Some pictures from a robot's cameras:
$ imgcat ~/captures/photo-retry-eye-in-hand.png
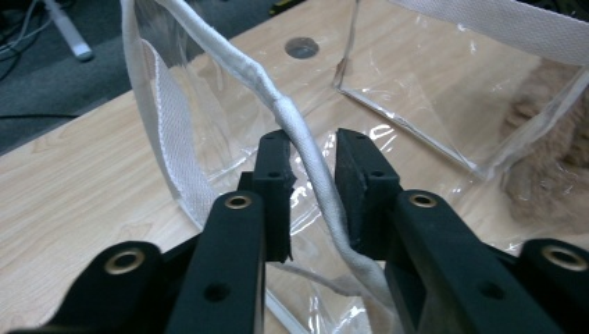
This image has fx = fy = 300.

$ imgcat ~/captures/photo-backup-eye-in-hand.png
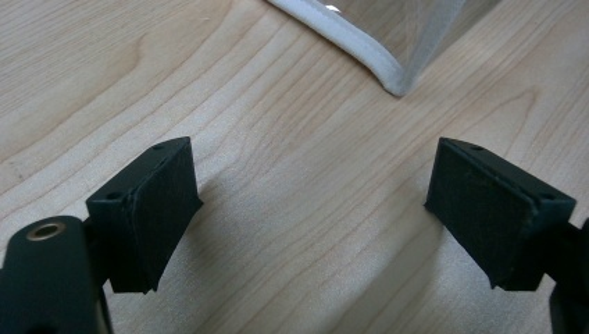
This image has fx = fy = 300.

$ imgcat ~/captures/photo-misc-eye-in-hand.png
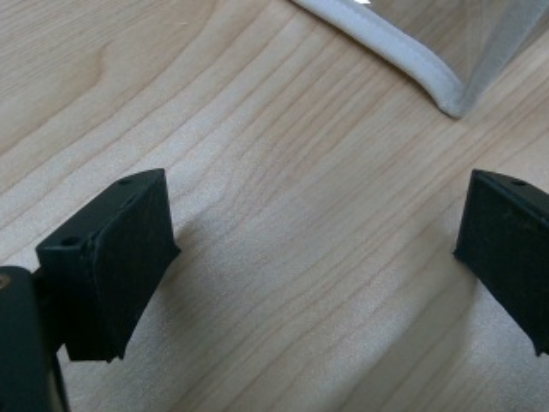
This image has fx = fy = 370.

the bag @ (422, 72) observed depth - 0.118 metres
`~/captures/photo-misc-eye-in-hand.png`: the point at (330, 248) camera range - 0.101 metres
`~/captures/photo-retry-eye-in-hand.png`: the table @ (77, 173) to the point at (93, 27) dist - 1.604 metres
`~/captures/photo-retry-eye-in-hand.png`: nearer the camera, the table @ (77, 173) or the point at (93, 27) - the table @ (77, 173)
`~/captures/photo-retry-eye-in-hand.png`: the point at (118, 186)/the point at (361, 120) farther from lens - the point at (361, 120)
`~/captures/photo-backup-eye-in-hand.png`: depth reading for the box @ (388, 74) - 0.121 metres
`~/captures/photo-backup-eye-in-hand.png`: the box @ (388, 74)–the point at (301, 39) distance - 0.040 metres
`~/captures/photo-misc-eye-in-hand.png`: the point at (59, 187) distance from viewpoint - 0.111 metres
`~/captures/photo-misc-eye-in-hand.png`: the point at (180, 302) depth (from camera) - 0.097 metres
